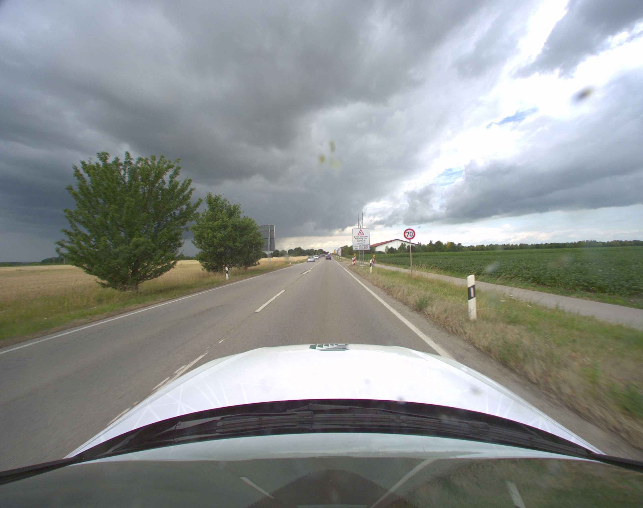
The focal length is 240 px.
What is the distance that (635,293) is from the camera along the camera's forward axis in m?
7.87

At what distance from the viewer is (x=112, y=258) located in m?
9.94

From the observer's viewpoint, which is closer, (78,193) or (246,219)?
(78,193)

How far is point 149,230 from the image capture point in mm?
10471

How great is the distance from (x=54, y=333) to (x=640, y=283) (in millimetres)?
16232

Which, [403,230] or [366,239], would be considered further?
[366,239]

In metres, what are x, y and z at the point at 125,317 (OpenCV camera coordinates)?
(-5.52, 1.76, 6.63)

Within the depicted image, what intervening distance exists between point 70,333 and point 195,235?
1501cm

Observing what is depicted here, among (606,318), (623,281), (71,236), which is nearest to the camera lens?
(606,318)

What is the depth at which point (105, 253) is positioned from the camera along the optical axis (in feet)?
31.3

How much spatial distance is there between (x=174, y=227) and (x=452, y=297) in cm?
1272

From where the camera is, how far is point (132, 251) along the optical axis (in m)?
10.5

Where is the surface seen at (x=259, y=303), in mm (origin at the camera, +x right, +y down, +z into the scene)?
(-2070, 1571, 7449)

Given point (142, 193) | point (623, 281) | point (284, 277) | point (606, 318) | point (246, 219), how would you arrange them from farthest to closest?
point (246, 219)
point (284, 277)
point (142, 193)
point (623, 281)
point (606, 318)

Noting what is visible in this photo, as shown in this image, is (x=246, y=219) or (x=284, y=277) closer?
(x=284, y=277)

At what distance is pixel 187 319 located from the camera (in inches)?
238

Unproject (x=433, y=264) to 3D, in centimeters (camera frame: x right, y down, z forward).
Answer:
(999, 110, 2228)

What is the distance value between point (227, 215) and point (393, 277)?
46.2 feet

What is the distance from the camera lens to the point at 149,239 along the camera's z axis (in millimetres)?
9902

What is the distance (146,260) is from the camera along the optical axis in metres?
11.0

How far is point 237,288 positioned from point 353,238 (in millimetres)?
18146

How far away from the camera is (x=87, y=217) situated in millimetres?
9442

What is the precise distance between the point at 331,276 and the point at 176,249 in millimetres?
9348
